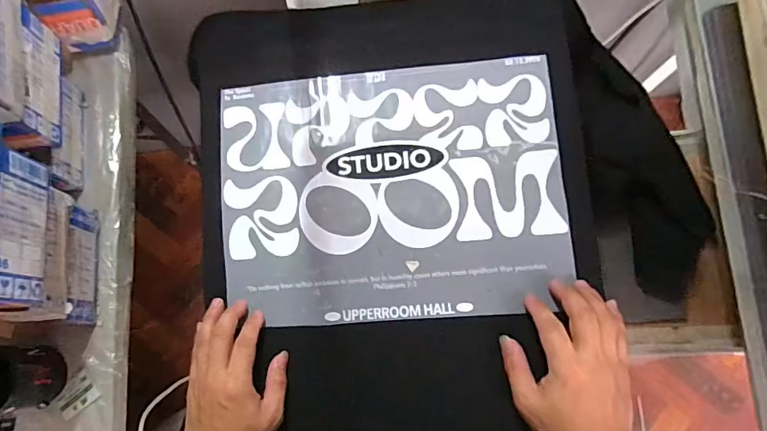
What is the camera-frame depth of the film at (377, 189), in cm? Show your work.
Edge pixels: (221, 194), (566, 194)
Physical span parallel to the image plane ≈ 36.5 cm
Span in pixels = 566 - 221 = 345 px
Focal length ≈ 460 px
Distance from the camera = focal length × physical span / span in pixels = 460 × 36.5 / 345 = 48.7 cm
